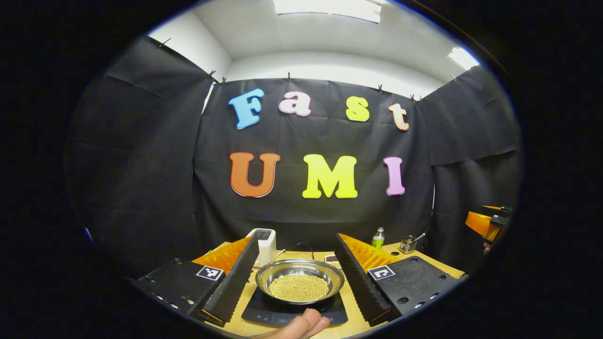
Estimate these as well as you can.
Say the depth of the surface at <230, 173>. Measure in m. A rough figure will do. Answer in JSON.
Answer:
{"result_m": 0.89}
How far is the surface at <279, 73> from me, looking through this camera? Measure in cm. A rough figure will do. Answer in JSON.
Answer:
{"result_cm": 104}
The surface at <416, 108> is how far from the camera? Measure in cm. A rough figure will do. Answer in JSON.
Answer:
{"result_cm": 91}
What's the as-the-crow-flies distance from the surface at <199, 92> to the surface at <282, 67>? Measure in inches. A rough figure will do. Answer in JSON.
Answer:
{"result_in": 30}
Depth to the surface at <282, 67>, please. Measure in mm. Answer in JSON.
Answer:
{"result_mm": 1051}
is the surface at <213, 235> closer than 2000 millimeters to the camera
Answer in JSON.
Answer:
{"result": true}
